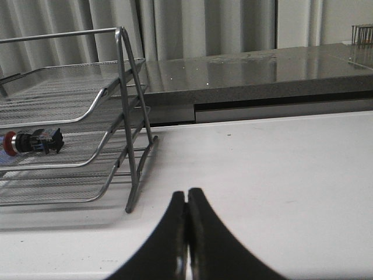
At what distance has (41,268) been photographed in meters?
0.36

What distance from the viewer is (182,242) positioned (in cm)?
7.7

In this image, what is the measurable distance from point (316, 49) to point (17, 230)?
1.12m

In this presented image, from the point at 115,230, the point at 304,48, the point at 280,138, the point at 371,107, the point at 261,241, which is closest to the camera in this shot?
the point at 261,241

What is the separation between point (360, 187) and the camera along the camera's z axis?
0.45 m

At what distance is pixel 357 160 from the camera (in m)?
0.52

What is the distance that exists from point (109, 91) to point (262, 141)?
1.176ft

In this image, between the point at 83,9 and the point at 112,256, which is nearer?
the point at 112,256

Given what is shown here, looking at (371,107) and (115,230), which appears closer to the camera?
(115,230)

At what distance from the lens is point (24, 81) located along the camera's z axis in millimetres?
613

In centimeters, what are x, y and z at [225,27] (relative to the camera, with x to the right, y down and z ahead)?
(17.6, -46.0, 125.3)

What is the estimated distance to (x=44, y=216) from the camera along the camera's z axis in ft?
1.50

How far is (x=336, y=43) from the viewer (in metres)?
1.21

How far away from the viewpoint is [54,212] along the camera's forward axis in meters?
0.46

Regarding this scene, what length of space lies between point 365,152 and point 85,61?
3.919 feet

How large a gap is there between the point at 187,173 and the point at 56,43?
1074mm

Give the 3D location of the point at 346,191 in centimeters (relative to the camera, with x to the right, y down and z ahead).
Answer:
(24.5, 8.8, 43.9)
